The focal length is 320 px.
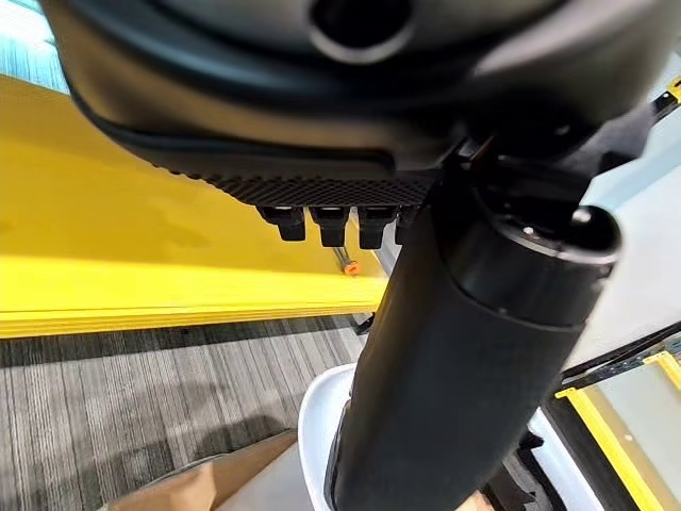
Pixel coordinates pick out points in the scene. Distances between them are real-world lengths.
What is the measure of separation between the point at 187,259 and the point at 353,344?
1.964 feet

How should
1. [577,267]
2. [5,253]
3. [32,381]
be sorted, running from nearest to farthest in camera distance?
[577,267] → [5,253] → [32,381]

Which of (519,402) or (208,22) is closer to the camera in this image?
(208,22)

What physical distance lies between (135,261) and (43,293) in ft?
0.405

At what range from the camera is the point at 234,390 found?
0.709m

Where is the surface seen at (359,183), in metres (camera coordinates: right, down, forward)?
(0.001, -0.021, 0.079)

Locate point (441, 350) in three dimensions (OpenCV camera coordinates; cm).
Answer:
(2.1, 2.1, 8.0)

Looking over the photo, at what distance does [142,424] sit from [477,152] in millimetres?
717

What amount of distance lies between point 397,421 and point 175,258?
56.8cm

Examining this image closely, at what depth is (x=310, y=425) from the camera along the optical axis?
24.6 centimetres

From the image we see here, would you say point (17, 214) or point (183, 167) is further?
point (17, 214)

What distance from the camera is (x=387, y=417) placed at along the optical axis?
94 mm

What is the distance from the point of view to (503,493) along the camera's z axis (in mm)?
392

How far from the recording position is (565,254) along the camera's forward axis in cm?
6.4

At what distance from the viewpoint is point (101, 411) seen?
549 millimetres

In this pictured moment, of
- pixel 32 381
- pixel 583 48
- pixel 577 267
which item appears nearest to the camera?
pixel 583 48

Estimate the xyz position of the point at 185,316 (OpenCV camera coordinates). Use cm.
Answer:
(-27.4, 7.8, 51.8)

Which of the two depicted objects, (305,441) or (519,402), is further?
(305,441)

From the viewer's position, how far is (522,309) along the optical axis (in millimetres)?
70

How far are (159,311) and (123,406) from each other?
23.2 cm

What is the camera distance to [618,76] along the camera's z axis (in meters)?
0.047

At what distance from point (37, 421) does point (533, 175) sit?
728 mm

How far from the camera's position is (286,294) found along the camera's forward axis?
2.242 feet
